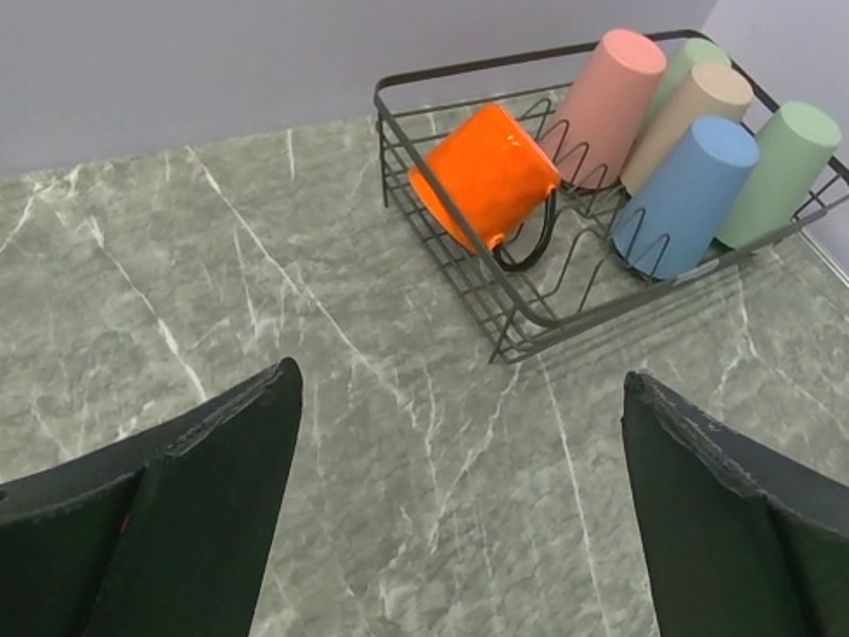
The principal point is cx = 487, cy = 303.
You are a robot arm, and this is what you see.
Q1. position of the orange mug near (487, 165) wrt camera, x right, y down, z forward, units millimeters?
A1. (0, -98, 480)

